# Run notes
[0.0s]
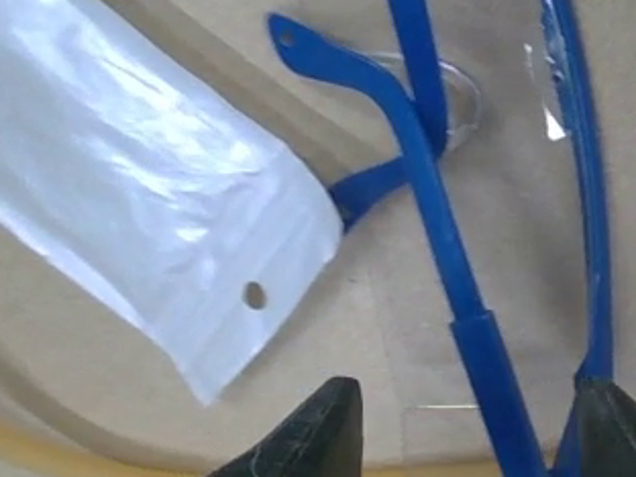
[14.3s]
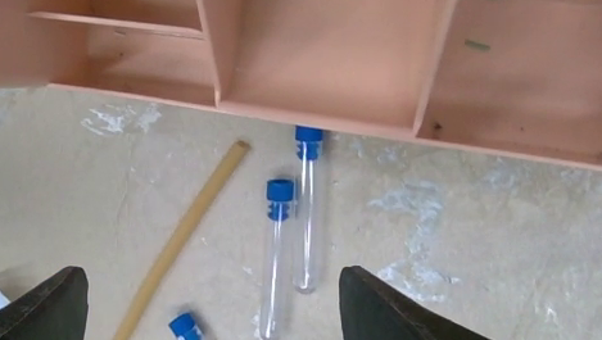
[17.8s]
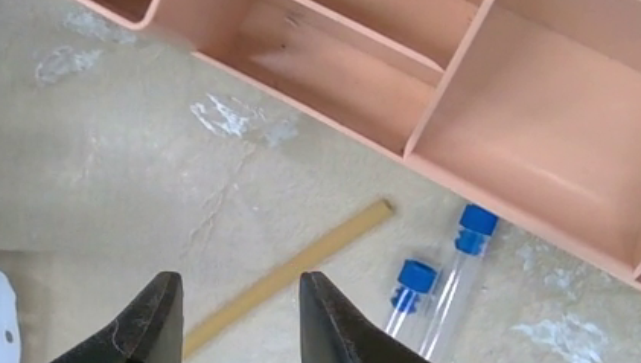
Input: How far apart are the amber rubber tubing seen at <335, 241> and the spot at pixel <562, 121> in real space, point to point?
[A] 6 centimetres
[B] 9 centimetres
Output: [B]
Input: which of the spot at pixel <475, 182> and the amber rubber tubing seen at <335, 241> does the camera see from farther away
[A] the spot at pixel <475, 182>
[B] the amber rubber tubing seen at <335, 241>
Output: [B]
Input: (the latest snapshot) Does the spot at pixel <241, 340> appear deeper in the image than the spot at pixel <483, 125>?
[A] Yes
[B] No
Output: [A]
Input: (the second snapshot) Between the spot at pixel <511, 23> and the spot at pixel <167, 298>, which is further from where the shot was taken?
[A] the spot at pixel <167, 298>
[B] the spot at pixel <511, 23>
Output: [A]
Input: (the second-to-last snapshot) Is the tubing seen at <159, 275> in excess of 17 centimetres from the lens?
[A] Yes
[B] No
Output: [A]
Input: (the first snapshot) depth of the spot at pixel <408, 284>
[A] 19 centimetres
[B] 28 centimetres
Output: [A]
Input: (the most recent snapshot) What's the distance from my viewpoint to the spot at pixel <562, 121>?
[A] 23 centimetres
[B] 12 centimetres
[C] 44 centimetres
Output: [A]
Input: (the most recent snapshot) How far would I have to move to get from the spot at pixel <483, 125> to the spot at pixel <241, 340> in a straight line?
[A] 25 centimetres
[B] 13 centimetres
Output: [B]
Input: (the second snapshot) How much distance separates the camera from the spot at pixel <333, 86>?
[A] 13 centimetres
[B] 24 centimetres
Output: [B]
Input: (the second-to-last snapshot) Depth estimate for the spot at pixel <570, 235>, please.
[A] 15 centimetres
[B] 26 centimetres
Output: [B]
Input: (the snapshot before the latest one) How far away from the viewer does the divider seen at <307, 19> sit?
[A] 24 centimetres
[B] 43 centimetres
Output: [A]
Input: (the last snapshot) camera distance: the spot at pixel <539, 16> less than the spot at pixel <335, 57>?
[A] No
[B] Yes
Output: [B]
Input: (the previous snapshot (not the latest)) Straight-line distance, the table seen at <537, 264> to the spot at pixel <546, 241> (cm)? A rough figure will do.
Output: 1 centimetre
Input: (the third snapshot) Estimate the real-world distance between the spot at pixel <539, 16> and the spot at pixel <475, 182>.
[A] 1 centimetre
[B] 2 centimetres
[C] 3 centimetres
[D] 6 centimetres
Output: [D]
